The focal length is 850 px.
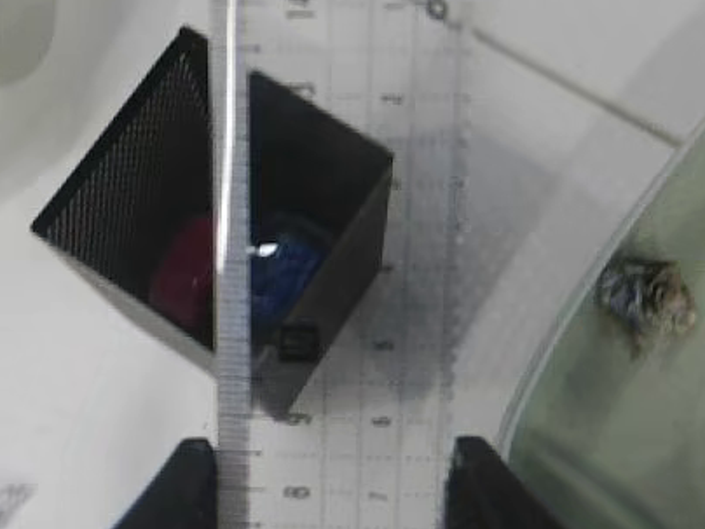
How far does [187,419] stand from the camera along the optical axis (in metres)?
0.318

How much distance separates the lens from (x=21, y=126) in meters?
0.352

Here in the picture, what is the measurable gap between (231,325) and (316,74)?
1.31 inches

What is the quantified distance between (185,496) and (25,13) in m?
0.323

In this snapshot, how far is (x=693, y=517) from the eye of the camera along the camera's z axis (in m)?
0.303

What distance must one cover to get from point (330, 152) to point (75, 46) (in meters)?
0.290

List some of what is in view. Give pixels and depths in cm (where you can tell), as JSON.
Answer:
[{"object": "holder", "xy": [166, 133], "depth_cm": 25.8}, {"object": "clear ruler", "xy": [332, 247]}]

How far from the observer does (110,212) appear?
0.256 meters

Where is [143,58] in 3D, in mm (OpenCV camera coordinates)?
(-87, -86, 360)

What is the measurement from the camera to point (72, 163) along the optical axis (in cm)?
34.7

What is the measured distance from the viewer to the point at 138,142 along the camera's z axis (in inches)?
9.71

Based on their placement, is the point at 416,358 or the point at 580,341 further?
the point at 580,341

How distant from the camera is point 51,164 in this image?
0.346 metres

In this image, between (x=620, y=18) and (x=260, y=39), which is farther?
(x=620, y=18)

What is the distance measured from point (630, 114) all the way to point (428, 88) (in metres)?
0.268

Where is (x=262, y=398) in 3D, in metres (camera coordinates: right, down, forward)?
(-0.012, 0.018, 0.111)

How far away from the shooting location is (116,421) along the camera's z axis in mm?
318

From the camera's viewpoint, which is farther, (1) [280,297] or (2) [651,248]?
(2) [651,248]
